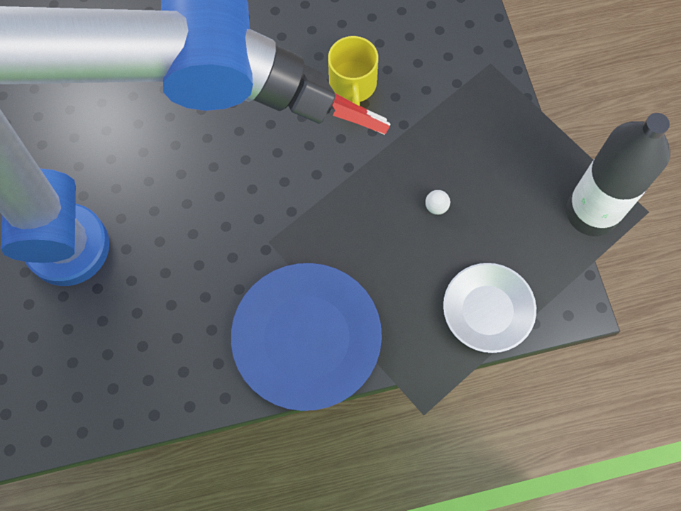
- direct distance the surface at (387, 94)–the bottle seen at (619, 175): 0.46 metres
- the plate seen at (489, 307) z distance from camera: 1.34 metres
- the ball seen at (438, 202) camera distance: 1.36 metres
- range the plate seen at (489, 307) to the ball seen at (438, 202): 0.19 metres
- depth at the bottle seen at (619, 175): 1.17 metres
- depth to the surface at (244, 105): 1.46 metres
- the surface at (86, 3) range from camera: 1.53 metres
- range the surface at (449, 466) to the surface at (36, 223): 1.33 metres
